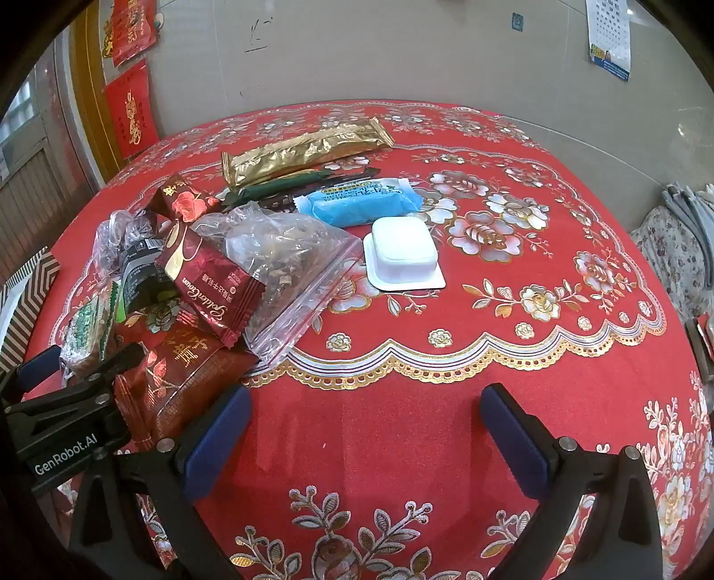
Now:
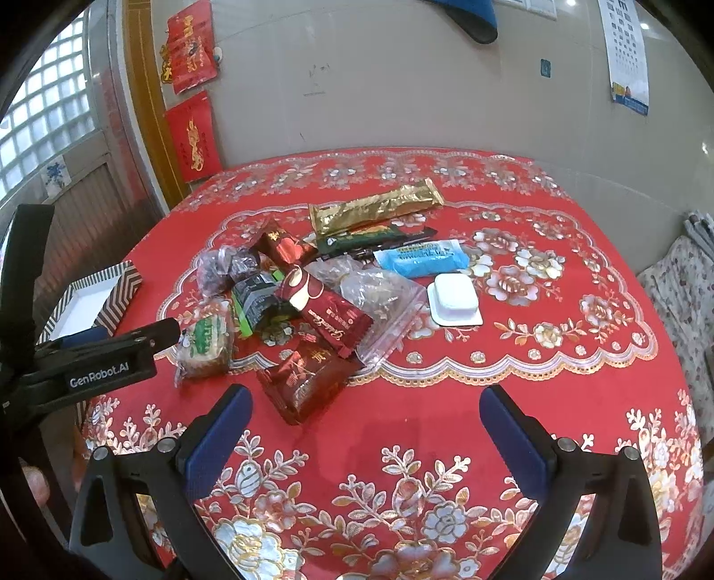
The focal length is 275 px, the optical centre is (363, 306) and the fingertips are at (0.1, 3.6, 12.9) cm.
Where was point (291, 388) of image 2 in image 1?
[150, 410]
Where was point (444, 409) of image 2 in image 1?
[387, 424]
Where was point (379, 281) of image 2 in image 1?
[285, 229]
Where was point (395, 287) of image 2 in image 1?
[306, 234]
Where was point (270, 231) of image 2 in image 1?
[167, 186]
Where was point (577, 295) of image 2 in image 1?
[569, 251]
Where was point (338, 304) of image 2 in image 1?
[217, 265]
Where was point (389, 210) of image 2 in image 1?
[321, 151]
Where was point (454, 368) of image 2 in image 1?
[403, 356]
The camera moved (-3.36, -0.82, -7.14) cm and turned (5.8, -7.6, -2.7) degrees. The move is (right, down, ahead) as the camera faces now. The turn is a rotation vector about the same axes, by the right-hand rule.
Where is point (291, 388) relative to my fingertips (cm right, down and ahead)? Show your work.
In image 1: (150, 410)
Lens distortion: too large to triangulate
Estimated depth ≈ 15.5 cm
Right of the camera ≈ -4.3 cm
Down from the camera ≈ 4.9 cm
Offset = (right, down, depth) - fingertips = (-4.3, 4.9, 15.5) - (0.1, 3.6, 12.9) = (-4.4, 1.3, 2.6) cm
Between the fingers? no
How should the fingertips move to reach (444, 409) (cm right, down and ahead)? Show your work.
In image 1: (387, 424)
Lens distortion: small
Without the rotation = (387, 424) rotated by (-5.8, 7.6, 2.7) degrees = (420, 463)
Parallax in y = 463 - 409 = 54 px
Pixels from centre = 463 - 306 = 157 px
Depth = (focal length × move down - pixels from centre × move ahead) / parallax = (275 × (-0.82) - 157 × (-7.14)) / 54 = (-225.5 - (-1120.98)) / 54 = 895.48 / 54 = 16.6 cm
Right of the camera ≈ 5.3 cm
Down from the camera ≈ 6.7 cm
Offset = (right, down, depth) - fingertips = (5.3, 6.7, 16.6) - (0.1, 3.6, 12.9) = (5.2, 3.1, 3.7) cm
Between the fingers? no
